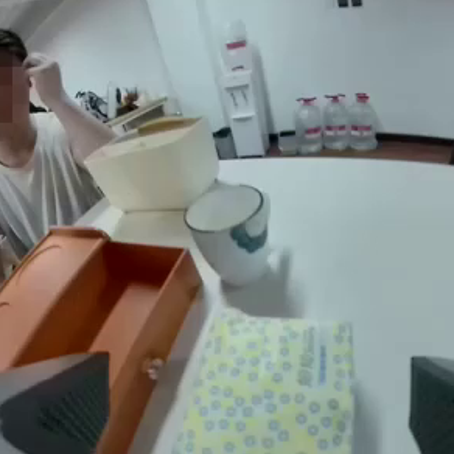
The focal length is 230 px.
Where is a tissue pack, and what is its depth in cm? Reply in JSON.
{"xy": [266, 440], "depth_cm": 11.2}
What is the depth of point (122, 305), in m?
0.248
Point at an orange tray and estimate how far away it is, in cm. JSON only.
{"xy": [111, 286], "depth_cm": 26.8}
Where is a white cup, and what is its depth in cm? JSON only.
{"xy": [227, 229], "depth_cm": 19.6}
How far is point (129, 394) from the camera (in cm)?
15.3
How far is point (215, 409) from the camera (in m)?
0.128
